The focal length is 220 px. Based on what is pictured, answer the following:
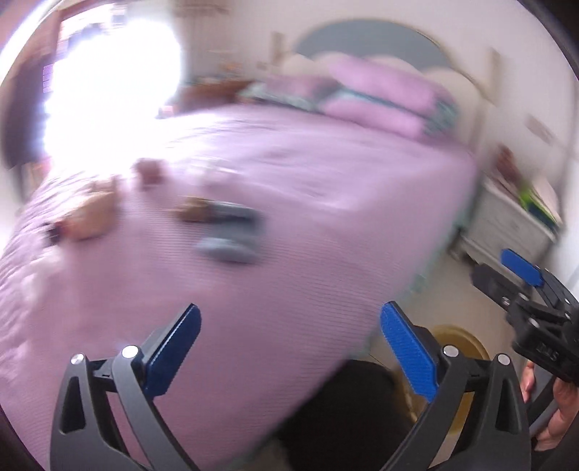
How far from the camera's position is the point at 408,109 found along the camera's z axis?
2.350ft

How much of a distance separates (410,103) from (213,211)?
0.885 m

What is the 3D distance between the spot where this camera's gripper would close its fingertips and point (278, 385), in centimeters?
7.0

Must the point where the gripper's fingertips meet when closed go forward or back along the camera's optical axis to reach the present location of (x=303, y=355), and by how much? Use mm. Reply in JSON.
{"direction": "forward", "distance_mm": 31}

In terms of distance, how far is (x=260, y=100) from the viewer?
4.495ft

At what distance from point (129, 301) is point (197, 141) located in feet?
1.872

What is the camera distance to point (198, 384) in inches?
4.95

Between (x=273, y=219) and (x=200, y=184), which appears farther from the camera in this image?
(x=200, y=184)

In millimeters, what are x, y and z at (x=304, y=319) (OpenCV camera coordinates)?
(11, 66, 184)

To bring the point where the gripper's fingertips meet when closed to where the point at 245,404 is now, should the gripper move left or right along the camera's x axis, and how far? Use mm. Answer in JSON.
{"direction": "left", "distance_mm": 32}

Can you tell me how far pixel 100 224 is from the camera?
22.5 centimetres

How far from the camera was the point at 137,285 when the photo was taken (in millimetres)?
181

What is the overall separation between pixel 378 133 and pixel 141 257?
0.901 m

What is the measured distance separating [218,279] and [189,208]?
0.358ft

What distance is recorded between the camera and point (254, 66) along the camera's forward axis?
180.7cm

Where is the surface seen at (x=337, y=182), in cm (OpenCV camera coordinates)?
(8.2, -10.6, 37.9)

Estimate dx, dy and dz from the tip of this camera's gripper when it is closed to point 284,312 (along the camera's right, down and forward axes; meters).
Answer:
(-0.005, 0.025, 0.054)

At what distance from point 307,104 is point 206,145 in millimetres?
842

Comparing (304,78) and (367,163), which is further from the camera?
(304,78)

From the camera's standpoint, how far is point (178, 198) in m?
0.305

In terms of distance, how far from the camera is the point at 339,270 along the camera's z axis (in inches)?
9.15

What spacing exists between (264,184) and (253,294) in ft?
0.690

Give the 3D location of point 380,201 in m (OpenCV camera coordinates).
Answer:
(0.149, -0.068, 0.345)

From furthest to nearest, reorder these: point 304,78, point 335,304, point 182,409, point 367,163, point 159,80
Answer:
point 159,80
point 304,78
point 367,163
point 335,304
point 182,409

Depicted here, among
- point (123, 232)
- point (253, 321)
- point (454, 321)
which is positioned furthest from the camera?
point (454, 321)

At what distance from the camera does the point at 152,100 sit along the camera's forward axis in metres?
1.505
